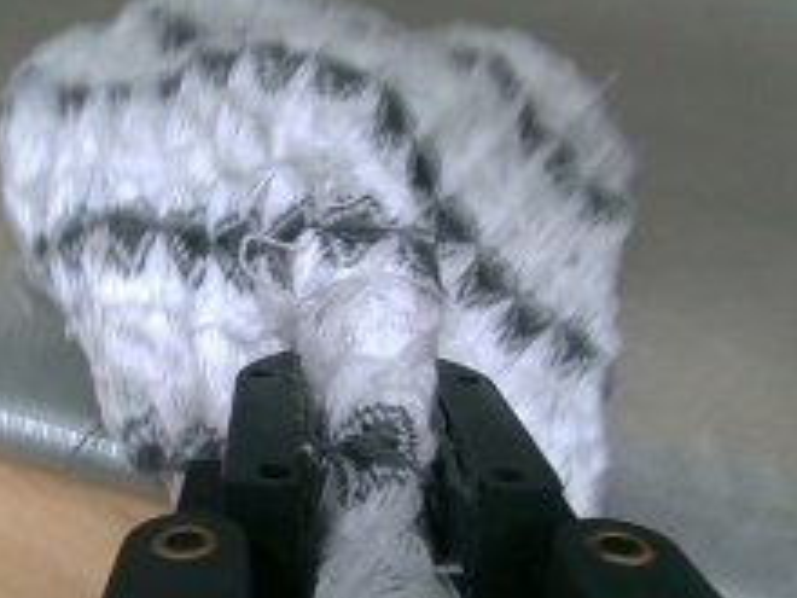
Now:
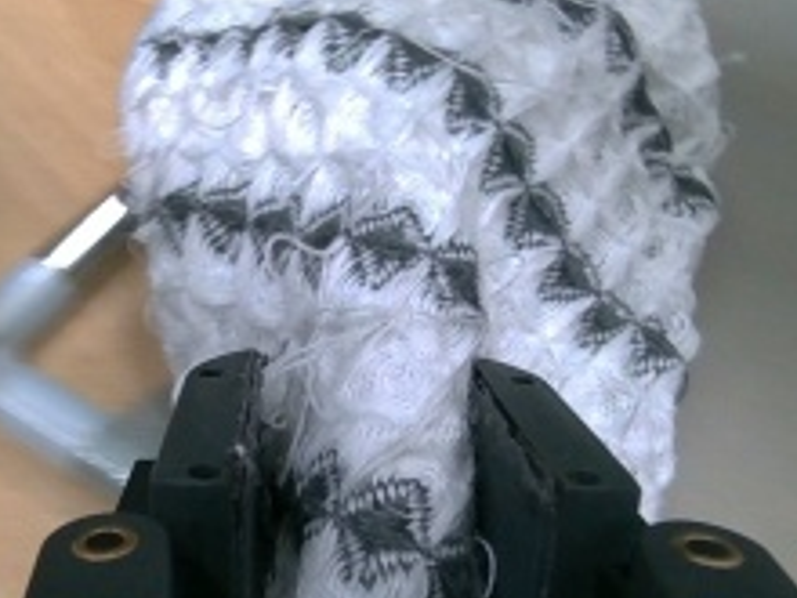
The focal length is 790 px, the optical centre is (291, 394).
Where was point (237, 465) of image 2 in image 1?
on the gripper
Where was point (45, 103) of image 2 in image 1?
out of view
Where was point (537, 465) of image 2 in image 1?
on the gripper
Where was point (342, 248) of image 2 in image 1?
moved
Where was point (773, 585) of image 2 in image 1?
on the gripper
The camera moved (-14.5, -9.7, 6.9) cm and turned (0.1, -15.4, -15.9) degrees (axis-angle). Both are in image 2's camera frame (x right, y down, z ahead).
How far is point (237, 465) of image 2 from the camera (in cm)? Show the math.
Match in image 1: it moves with the camera, so can't triangulate
Estimated depth ≈ 7.8 cm
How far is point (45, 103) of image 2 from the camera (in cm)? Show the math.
Match in image 1: out of view, so can't triangulate
Estimated depth ≈ 17.6 cm
